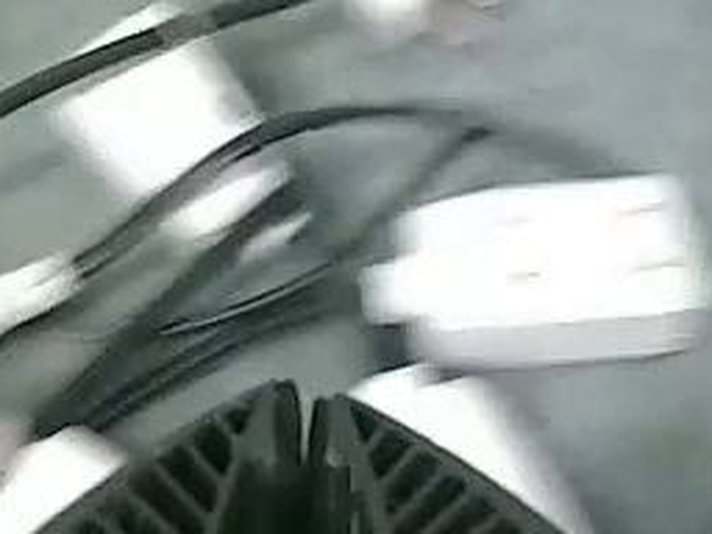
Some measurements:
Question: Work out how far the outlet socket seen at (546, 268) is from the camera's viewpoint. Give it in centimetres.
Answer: Approximately 22.6 cm

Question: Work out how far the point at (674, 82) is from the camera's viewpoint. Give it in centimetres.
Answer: Approximately 26.5 cm

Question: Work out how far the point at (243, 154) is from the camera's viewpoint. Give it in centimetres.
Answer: Approximately 24.8 cm

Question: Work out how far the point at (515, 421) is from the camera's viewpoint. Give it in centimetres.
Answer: Approximately 23.4 cm

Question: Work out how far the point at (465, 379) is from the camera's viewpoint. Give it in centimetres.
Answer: Approximately 23.8 cm

